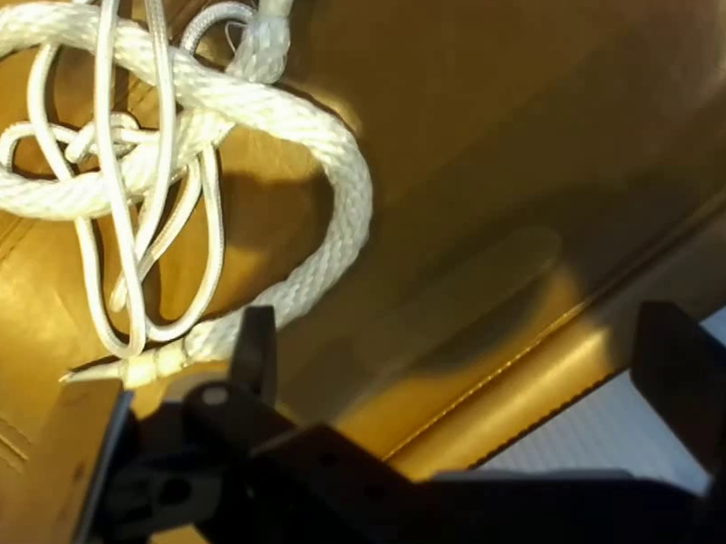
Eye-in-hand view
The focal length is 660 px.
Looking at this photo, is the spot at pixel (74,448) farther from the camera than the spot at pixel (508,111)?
No.
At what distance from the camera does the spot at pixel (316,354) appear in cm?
31.6 cm.
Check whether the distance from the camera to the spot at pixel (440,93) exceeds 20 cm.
Yes.
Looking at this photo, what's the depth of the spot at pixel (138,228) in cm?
29.1 cm.
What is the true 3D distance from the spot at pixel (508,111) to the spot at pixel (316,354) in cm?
14.2 cm.
